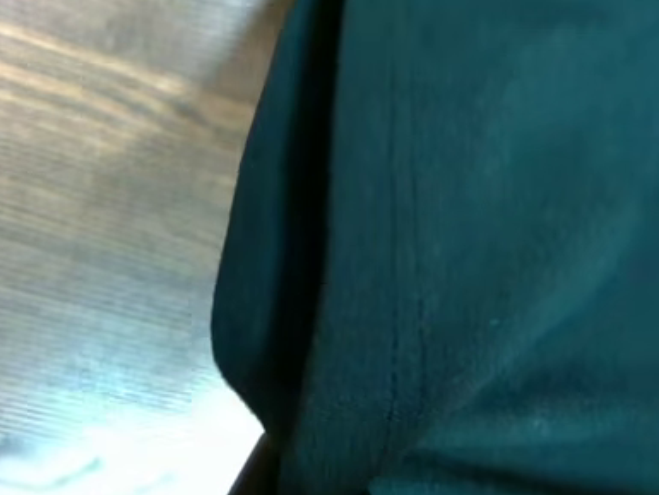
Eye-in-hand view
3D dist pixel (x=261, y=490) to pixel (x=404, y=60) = 172 millimeters
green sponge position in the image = no green sponge in view
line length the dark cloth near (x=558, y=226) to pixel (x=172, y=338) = 160 millimeters
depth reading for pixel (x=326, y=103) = 199 millimeters
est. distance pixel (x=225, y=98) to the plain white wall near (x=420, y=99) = not in frame
